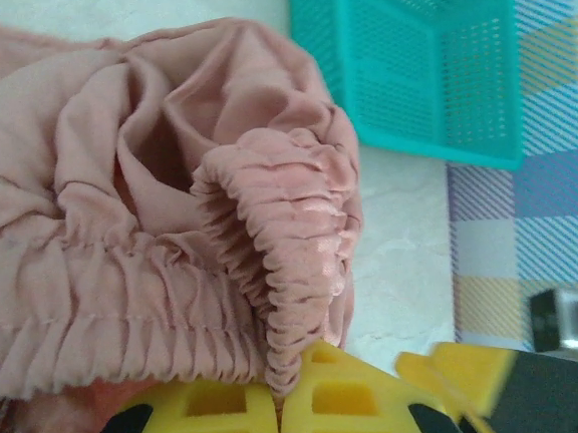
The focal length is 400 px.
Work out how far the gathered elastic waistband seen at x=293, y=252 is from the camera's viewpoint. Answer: 7cm
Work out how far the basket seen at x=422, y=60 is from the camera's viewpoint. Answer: 57cm
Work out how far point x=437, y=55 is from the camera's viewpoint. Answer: 59cm
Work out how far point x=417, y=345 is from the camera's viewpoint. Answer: 53cm
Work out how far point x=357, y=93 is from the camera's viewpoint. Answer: 48cm
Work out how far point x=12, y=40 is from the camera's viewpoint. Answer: 25cm
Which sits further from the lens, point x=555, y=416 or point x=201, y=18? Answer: point x=201, y=18
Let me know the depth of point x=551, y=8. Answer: 54cm
